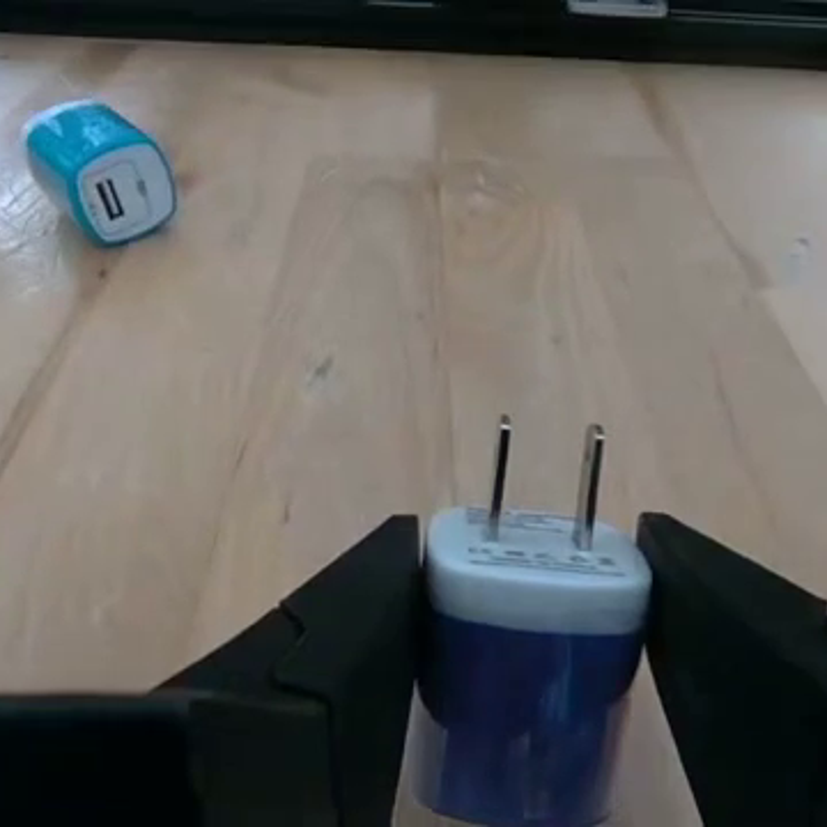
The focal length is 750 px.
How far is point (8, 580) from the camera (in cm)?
13.6
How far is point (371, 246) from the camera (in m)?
0.23
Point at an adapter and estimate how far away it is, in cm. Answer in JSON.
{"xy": [538, 575], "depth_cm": 9.2}
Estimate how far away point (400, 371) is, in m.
0.19
